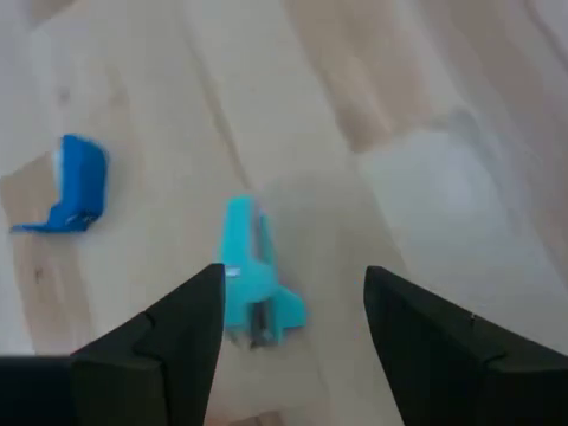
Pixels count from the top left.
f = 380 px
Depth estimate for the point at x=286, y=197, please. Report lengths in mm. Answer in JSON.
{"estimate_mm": 139}
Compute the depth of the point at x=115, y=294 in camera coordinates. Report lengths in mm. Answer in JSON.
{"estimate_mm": 162}
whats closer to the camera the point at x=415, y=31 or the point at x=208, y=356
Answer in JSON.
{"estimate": "point at x=208, y=356"}
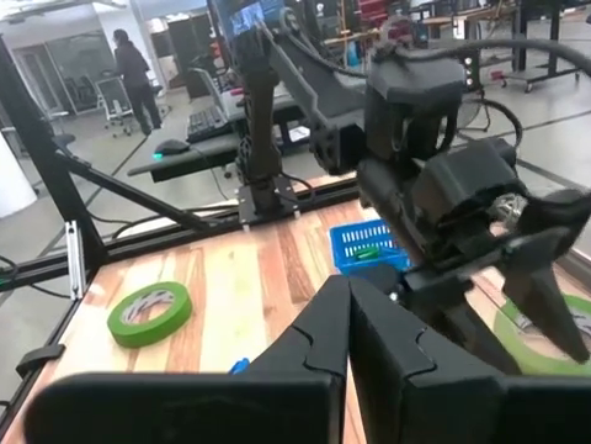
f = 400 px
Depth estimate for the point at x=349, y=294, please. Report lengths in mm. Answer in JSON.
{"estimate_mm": 90}
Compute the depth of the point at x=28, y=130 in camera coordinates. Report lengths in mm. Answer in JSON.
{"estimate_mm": 695}
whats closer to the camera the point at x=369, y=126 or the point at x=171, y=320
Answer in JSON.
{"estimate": "point at x=369, y=126"}
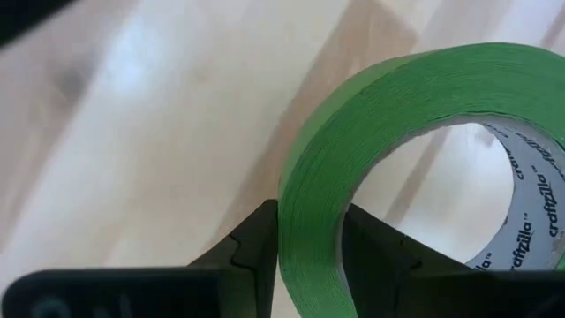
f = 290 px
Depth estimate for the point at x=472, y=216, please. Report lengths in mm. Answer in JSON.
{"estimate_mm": 204}
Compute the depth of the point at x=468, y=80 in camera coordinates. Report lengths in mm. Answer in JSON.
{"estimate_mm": 82}
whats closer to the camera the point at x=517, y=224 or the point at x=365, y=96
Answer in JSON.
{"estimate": "point at x=365, y=96"}
